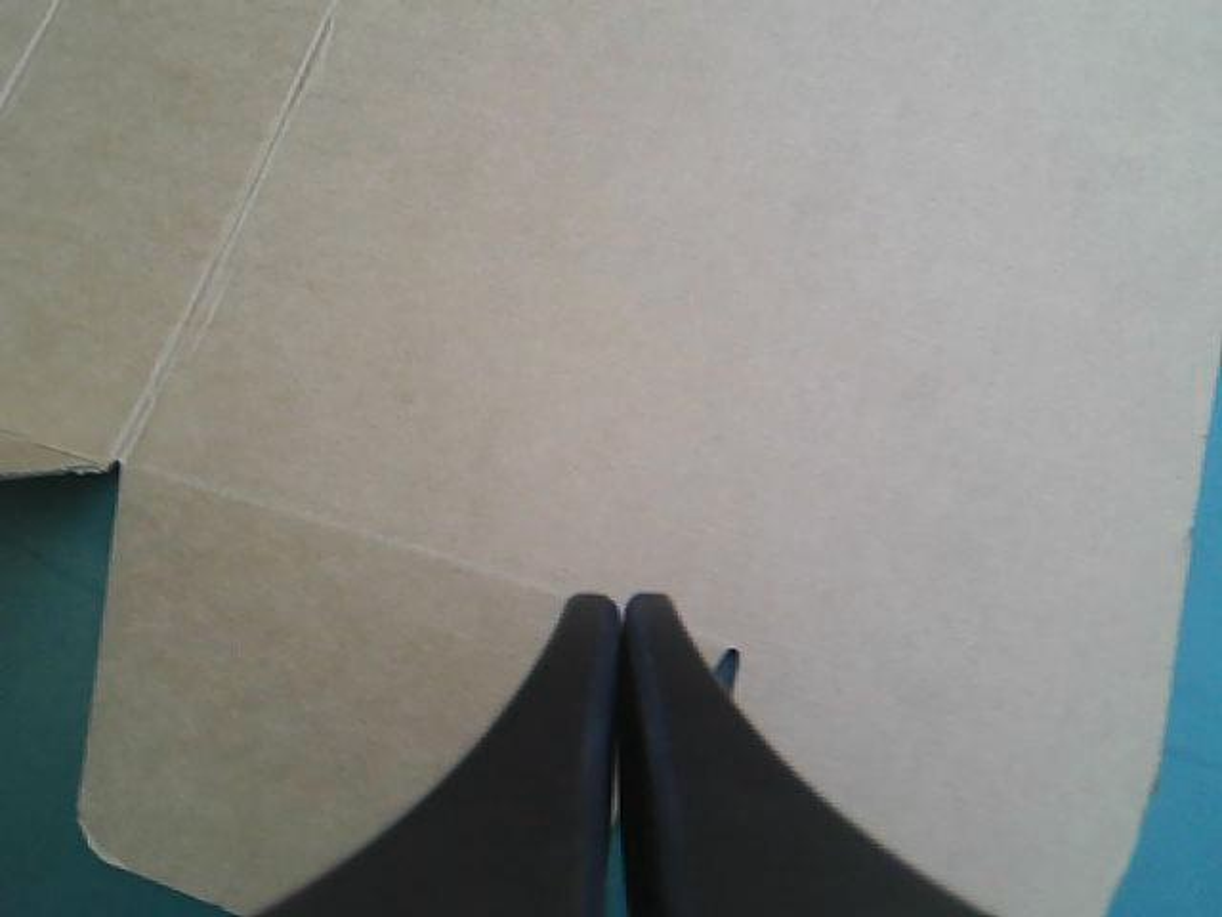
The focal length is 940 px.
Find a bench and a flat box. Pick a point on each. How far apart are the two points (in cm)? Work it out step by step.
Bench: at (39, 726), depth ≈ 24.5 cm
Flat box: at (669, 287), depth ≈ 26.8 cm
Offset in the image plane ≈ 20.1 cm
Depth offset = 26.8 - 24.5 = 2.3 cm
Distance = √(offset in the image plane² + depth offset²) = √(20.1² + 2.3²) = 20.2 cm
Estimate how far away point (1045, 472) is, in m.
0.245
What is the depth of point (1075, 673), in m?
0.230
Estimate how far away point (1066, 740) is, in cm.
22.6
